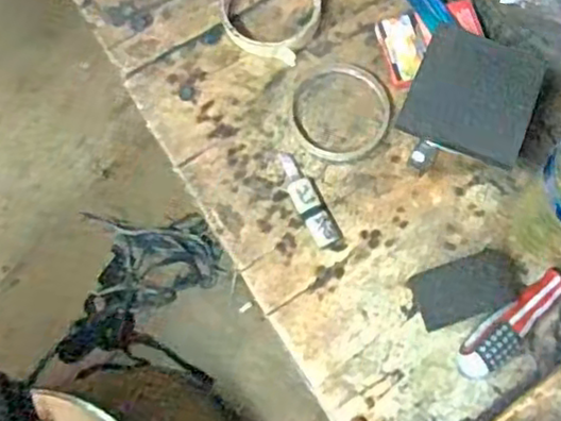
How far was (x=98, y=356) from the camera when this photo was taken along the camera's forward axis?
141.6 cm

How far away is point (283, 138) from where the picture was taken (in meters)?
0.579

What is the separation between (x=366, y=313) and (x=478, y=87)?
0.191 metres

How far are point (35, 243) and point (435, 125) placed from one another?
115.5 centimetres

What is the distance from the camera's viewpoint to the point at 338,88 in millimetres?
582

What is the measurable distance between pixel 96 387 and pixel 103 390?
1.5 centimetres

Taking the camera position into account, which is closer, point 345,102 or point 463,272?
point 463,272

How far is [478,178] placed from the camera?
550mm

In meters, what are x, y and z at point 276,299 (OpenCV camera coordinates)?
(0.001, 0.065, 0.550)

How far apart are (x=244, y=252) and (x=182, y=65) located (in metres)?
0.168

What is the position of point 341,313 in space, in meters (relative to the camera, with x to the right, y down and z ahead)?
(0.049, 0.076, 0.545)

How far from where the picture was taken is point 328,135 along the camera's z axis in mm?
576

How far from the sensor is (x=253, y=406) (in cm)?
138.2

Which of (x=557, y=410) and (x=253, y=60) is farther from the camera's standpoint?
(x=253, y=60)

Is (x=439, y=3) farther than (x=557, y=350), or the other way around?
(x=439, y=3)

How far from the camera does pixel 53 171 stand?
4.839 feet

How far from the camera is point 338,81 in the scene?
0.583 metres

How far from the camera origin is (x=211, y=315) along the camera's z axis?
4.661 ft

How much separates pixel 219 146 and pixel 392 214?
0.152 m

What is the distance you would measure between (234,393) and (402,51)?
38.08 inches

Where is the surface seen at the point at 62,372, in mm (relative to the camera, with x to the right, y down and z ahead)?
(-374, 279, 1417)
